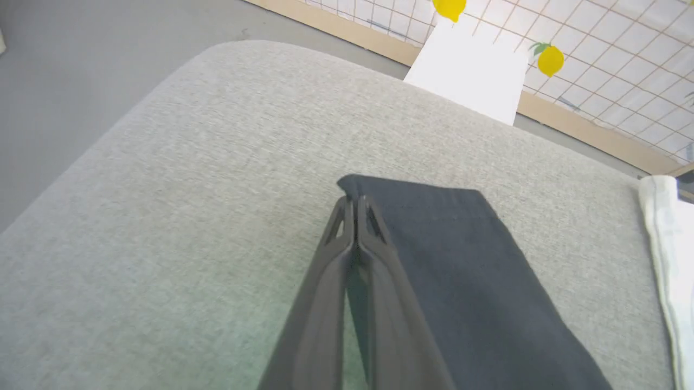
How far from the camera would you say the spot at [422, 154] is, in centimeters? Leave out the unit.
19.3
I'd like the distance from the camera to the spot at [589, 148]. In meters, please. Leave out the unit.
0.679
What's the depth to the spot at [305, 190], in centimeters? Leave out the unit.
17.1
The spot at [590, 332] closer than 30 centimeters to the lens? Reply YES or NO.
YES
